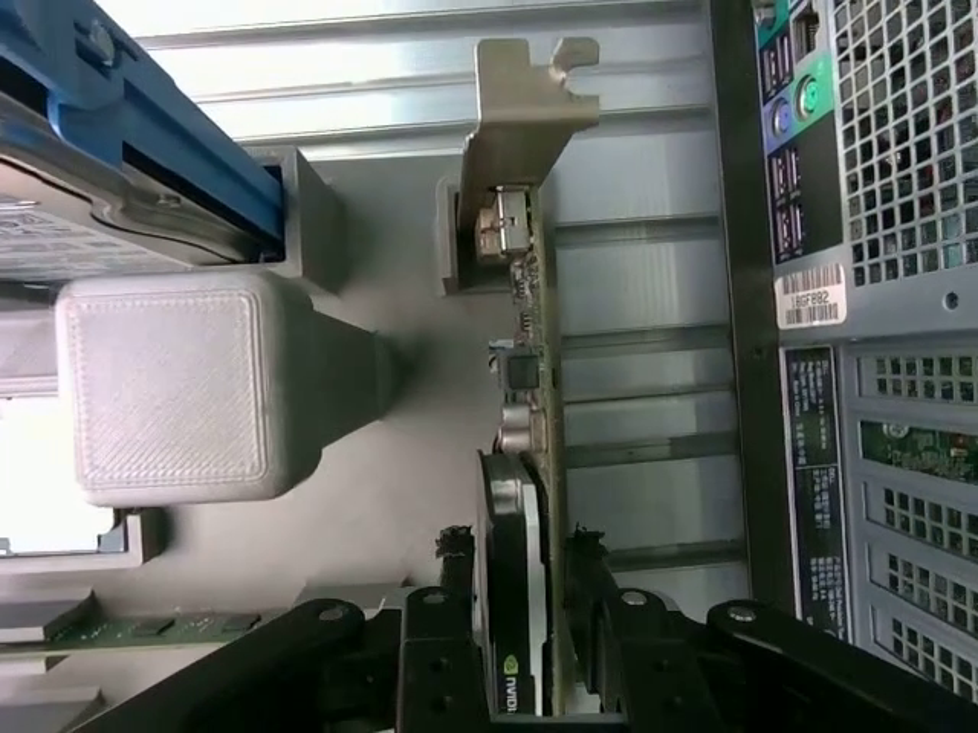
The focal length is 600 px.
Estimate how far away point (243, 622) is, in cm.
19.8
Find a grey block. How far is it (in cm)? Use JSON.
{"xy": [170, 382], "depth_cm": 7.0}
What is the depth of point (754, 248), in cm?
20.1
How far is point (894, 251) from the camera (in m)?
0.145
